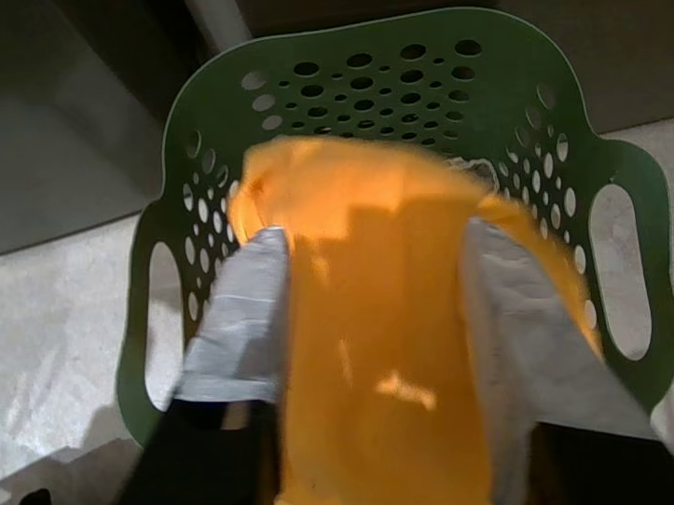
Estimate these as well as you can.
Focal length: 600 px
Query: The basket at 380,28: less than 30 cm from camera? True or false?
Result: False
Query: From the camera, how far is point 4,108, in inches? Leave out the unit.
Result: 20.0
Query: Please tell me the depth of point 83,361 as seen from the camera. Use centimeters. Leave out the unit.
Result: 75.2
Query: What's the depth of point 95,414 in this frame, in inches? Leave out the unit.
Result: 29.1
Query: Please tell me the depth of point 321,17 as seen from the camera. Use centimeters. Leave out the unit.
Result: 45.2
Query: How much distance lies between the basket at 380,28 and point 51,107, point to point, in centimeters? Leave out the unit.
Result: 29.4
